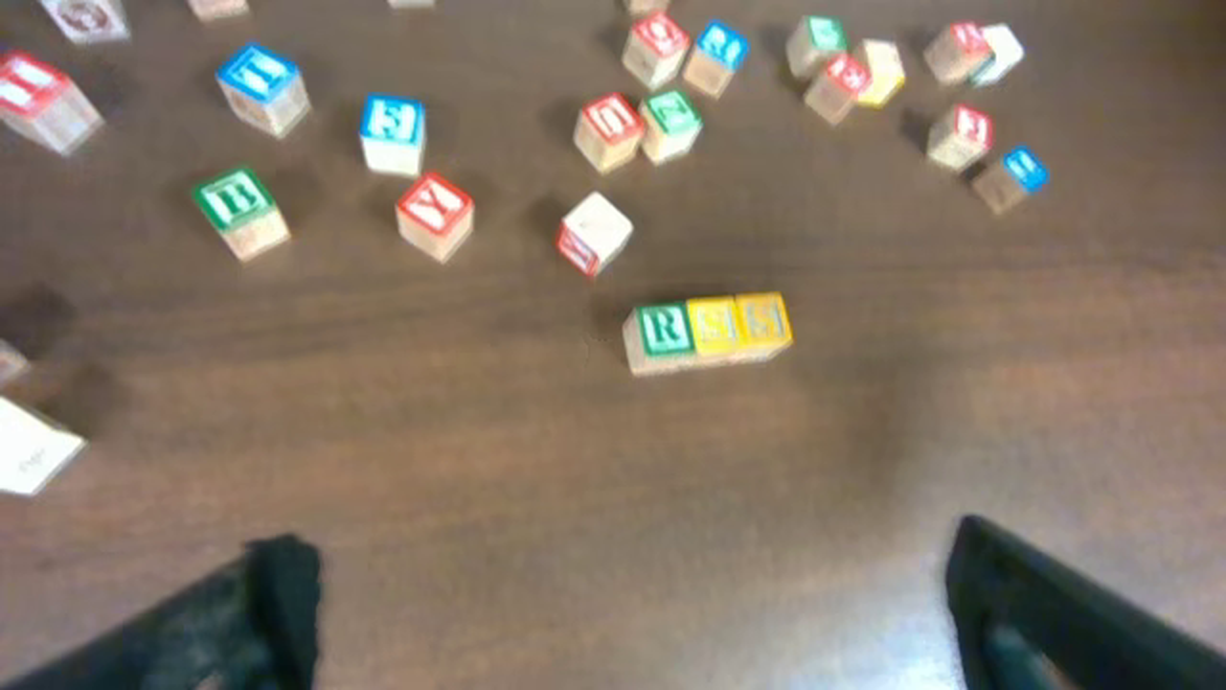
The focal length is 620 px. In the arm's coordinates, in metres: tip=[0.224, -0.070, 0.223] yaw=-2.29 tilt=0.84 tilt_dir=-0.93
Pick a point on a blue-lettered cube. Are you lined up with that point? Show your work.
Blue-lettered cube: at (393, 117)
Spot straight below the gripper: (503, 574)
Error right in the picture ≈ -0.082 m
Error up in the picture ≈ 0.242 m
Picture right, in the arm's axes = (cos(yaw), sin(yaw)) = (cos(-2.29), sin(-2.29)) = (-0.659, -0.752)
Picture up, in the arm's axes = (-sin(yaw), cos(yaw)) = (0.752, -0.659)
Move = error right · picture right + error up · picture up = -0.082 · (-0.659, -0.752) + 0.242 · (0.752, -0.659) = (0.236, -0.098) m
Target = tip + move = (0.224, -0.070) + (0.236, -0.098) = (0.460, -0.168) m
Length of the move = √(0.236² + (-0.098)²) = 0.256 m
Lined up (within 0.02 m)? 0.256 ≥ 0.02, so no
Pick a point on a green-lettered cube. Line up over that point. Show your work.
Green-lettered cube: at (671, 115)
Spot straight below the gripper: (503, 574)
Error right in the picture ≈ 0.084 m
Error up in the picture ≈ 0.277 m
Picture right, in the arm's axes = (cos(yaw), sin(yaw)) = (cos(-2.29), sin(-2.29)) = (-0.659, -0.752)
Picture up, in the arm's axes = (-sin(yaw), cos(yaw)) = (0.752, -0.659)
Move = error right · picture right + error up · picture up = 0.084 · (-0.659, -0.752) + 0.277 · (0.752, -0.659) = (0.153, -0.246) m
Target = tip + move = (0.224, -0.070) + (0.153, -0.246) = (0.377, -0.316) m
Length of the move = √(0.153² + (-0.246)²) = 0.290 m
Lined up already (within 0.02 m)? 0.290 ≥ 0.02, so no
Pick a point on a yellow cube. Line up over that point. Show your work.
Yellow cube: at (759, 307)
Spot straight below the gripper: (503, 574)
Error right in the picture ≈ 0.136 m
Error up in the picture ≈ 0.148 m
Picture right, in the arm's axes = (cos(yaw), sin(yaw)) = (cos(-2.29), sin(-2.29)) = (-0.659, -0.752)
Picture up, in the arm's axes = (-sin(yaw), cos(yaw)) = (0.752, -0.659)
Move = error right · picture right + error up · picture up = 0.136 · (-0.659, -0.752) + 0.148 · (0.752, -0.659) = (0.022, -0.200) m
Target = tip + move = (0.224, -0.070) + (0.022, -0.200) = (0.246, -0.270) m
Length of the move = √(0.022² + (-0.200)²) = 0.201 m
Lined up already (within 0.02 m)? 0.201 ≥ 0.02, so no
